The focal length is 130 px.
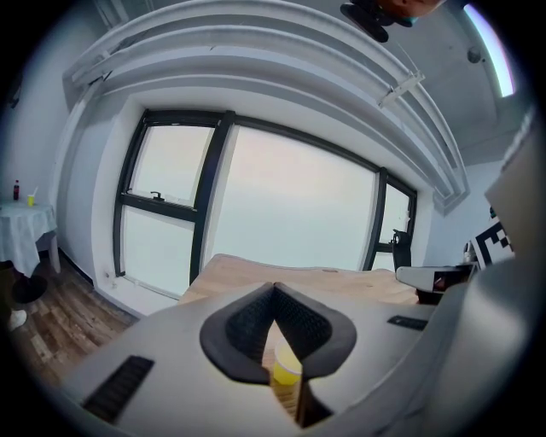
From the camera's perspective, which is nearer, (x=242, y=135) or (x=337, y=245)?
(x=242, y=135)

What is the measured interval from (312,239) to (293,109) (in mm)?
1036

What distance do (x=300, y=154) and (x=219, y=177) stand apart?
2.331 ft

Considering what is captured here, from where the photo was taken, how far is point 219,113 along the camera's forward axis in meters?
0.852

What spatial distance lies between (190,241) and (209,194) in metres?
0.396

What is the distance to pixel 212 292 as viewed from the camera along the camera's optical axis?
0.335 meters

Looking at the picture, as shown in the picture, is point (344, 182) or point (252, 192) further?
point (344, 182)

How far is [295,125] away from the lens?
92.0cm

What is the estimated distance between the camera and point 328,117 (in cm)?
73.2

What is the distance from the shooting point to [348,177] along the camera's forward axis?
1.145 metres

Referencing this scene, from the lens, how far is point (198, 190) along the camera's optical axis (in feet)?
2.780

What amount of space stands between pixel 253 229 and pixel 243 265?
1.438 ft

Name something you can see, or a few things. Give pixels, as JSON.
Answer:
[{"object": "cup", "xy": [285, 372]}]

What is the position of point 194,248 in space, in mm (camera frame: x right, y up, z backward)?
(-566, -248, -838)

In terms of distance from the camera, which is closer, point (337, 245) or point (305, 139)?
point (305, 139)

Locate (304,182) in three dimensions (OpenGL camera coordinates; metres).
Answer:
(0.284, 0.281, -1.069)

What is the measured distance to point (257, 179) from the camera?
1004 millimetres

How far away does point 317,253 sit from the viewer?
1.110 m
